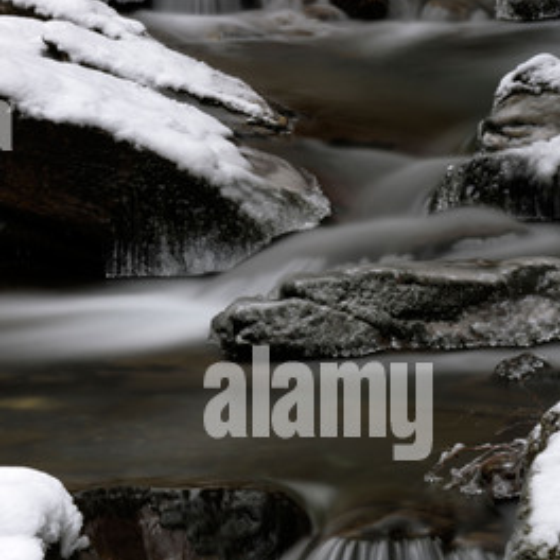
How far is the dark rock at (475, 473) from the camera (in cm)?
503.1
